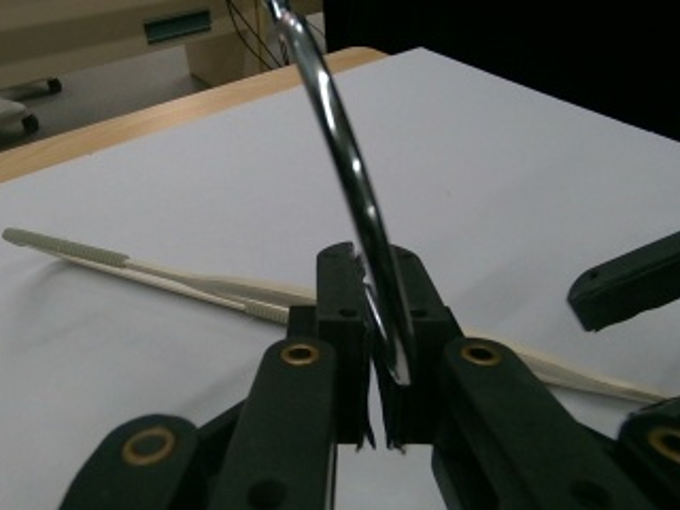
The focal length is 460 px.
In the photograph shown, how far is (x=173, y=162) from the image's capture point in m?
0.358

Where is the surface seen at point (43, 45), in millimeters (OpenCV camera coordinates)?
(-773, -546, 1148)

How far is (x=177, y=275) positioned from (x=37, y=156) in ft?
0.799

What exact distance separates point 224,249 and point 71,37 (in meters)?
1.242

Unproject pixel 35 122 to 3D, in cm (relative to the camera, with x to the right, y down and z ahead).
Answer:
(-108.4, -47.3, 156.7)

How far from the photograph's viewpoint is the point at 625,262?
0.151m

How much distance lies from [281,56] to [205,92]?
124.5cm

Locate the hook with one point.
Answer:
(347, 168)

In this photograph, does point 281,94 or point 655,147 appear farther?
point 281,94

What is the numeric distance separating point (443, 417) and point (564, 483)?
0.096ft

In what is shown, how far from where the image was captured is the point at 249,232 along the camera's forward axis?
0.981ft

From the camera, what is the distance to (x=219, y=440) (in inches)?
2.66

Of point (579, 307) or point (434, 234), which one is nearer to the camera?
point (579, 307)

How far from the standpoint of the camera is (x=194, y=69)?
1908 mm

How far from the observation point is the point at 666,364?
23.4cm

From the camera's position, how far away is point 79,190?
327 mm

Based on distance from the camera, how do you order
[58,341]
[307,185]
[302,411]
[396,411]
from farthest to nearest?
[307,185]
[58,341]
[396,411]
[302,411]

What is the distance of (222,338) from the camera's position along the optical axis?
9.26 inches

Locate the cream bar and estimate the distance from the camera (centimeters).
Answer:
(185,281), 25.8 centimeters
